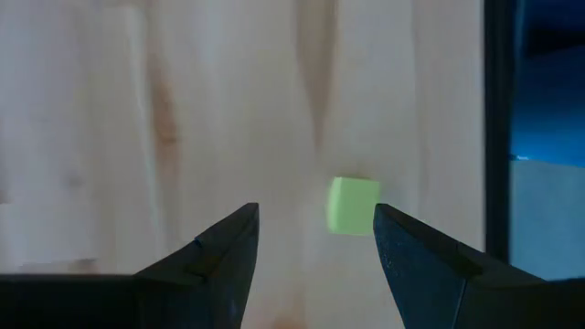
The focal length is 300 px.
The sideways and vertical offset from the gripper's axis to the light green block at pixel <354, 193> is 2.9 cm right and 2.7 cm down.
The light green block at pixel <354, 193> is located 9.0 cm from the end effector's fingertips.
